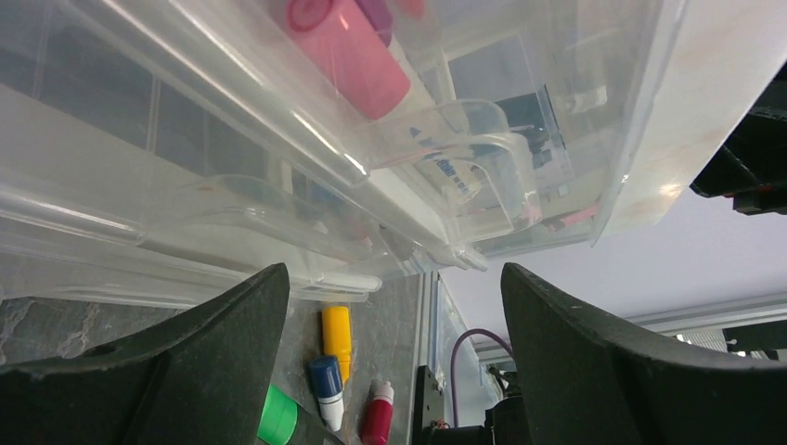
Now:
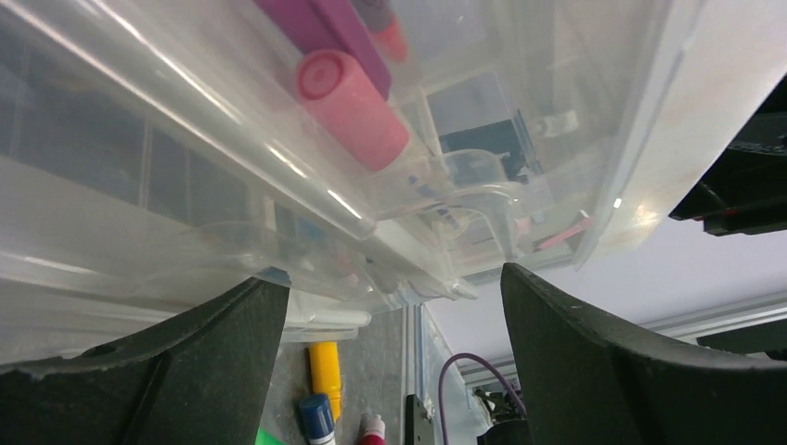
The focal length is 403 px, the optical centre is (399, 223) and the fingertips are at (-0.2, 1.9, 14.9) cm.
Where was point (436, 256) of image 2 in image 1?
[444, 220]
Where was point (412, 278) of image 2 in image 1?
[422, 242]
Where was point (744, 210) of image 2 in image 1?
[780, 187]
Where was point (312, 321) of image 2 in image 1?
[321, 282]
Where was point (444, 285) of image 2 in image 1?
[450, 249]
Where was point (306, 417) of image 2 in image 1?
[316, 376]
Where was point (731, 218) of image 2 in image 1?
[765, 195]
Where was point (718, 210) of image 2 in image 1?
[751, 187]
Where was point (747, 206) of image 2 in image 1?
[782, 183]
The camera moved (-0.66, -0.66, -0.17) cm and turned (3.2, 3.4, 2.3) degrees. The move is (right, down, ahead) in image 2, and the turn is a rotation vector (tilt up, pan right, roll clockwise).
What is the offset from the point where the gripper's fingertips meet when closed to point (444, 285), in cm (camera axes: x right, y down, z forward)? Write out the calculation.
In image 1: (450, 249)
Lens distortion: small
Corrected for the turn = (450, 249) rotated by (-3.2, -3.4, -2.3) degrees = (428, 270)
Disparity in x = 428 - 444 = -16 px
Pixels from centre = 428 - 399 = 29 px
Depth = (focal length * move right - pixels from centre * move ahead) / disparity = (403 * (-0.66) - 29 * (-0.17)) / (-16) = (-265.98 - (-4.93)) / (-16) = -261.05 / (-16) = 16.3 cm
Right of the camera = (x - centre x) * depth / focal length = (444 - 399) * 16.3 / 403 = 1.8 cm
Down from the camera = (y - centre y) * depth / focal length = (285 - 223) * 16.3 / 403 = 2.5 cm
Offset = (right, down, depth) - fingertips = (1.8, 2.5, 16.3) - (-0.2, 1.9, 14.9) = (2.0, 0.6, 1.4) cm
Between the fingers? maybe
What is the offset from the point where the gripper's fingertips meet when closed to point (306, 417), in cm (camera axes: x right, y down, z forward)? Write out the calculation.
In image 1: (316, 376)
Lens distortion: small
Corrected for the turn = (316, 376) rotated by (-3.2, -3.4, -2.3) degrees = (295, 409)
Disparity in x = 295 - 306 = -11 px
Pixels from centre = 295 - 399 = -104 px
Depth = (focal length * move right - pixels from centre * move ahead) / disparity = (403 * (-0.66) - (-104) * (-0.17)) / (-11) = (-265.98 - 17.68) / (-11) = -283.66 / (-11) = 25.8 cm
Right of the camera = (x - centre x) * depth / focal length = (306 - 399) * 25.8 / 403 = -6.0 cm
Down from the camera = (y - centre y) * depth / focal length = (417 - 223) * 25.8 / 403 = 12.4 cm
Offset = (right, down, depth) - fingertips = (-6.0, 12.4, 25.8) - (-0.2, 1.9, 14.9) = (-5.8, 10.5, 10.9) cm
Between the fingers? no
